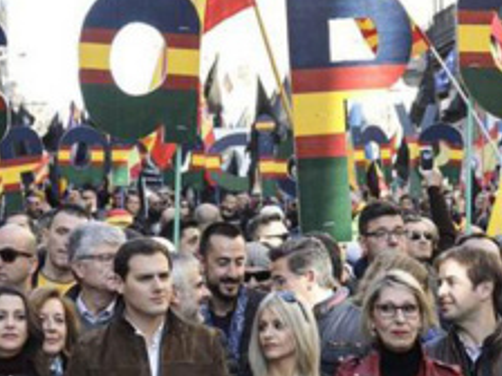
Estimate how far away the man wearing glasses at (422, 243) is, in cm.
810.2
